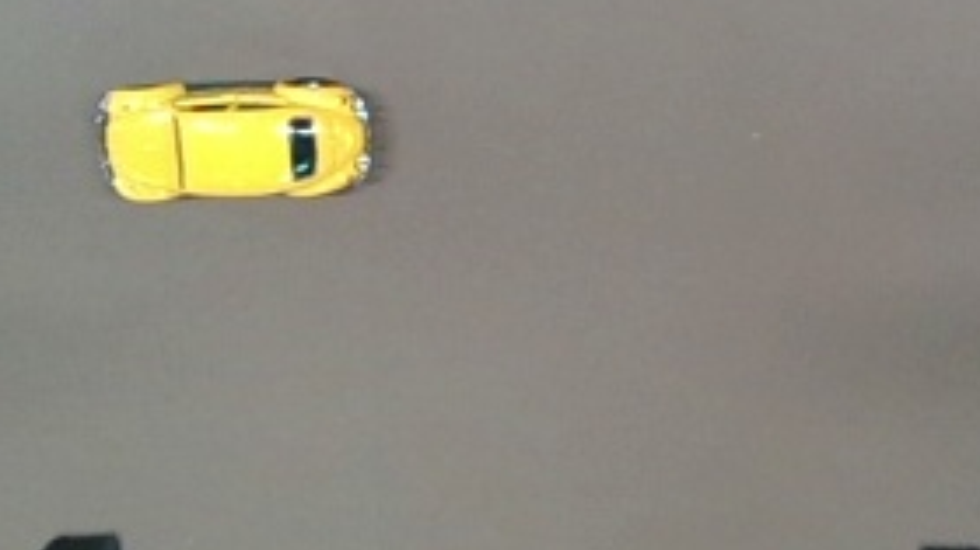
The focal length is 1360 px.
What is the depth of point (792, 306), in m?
0.577
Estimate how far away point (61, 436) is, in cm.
58.8
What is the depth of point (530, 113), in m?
0.565
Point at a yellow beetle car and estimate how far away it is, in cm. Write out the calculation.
Pixel: (288, 138)
Edges: (103, 143), (369, 136)
Apparent span = √((369 - 103)² + (143 - 136)²) = 266 px
Real span ≈ 10.7 cm
Distance from the camera = focal length · real span / apparent span = 1360 · 10.7 / 266 = 54.7 cm
